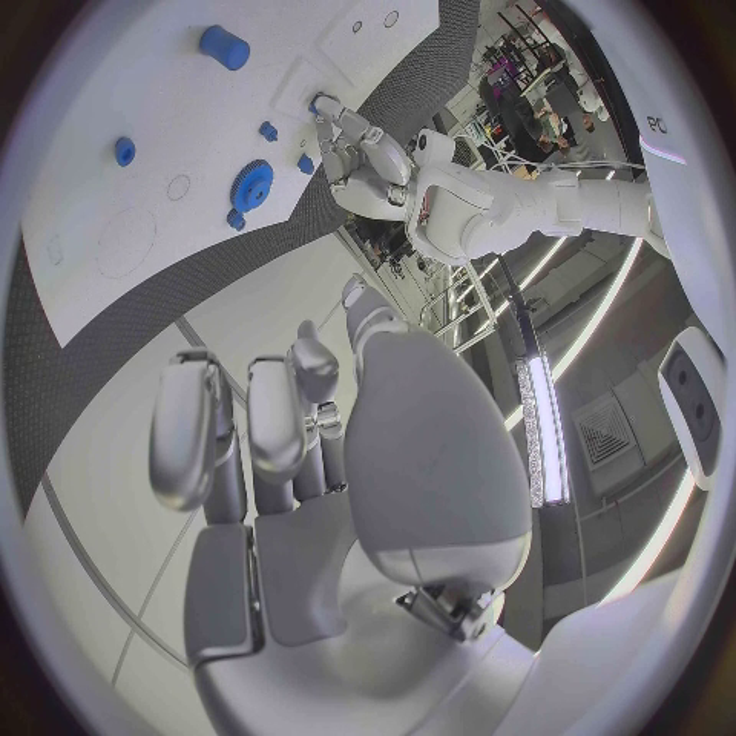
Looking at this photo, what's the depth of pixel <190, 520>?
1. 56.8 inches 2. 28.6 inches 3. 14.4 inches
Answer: 2.
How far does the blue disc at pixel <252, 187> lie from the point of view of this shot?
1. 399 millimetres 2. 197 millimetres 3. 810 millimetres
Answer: 2.
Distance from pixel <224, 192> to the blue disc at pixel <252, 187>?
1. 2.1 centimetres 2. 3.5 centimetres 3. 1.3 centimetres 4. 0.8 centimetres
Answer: 2.
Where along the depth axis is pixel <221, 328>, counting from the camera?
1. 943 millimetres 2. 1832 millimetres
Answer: 1.
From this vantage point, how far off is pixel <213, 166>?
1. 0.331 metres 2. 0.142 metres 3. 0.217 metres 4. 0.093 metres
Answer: 2.
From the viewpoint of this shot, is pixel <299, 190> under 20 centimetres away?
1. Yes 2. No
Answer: 2.
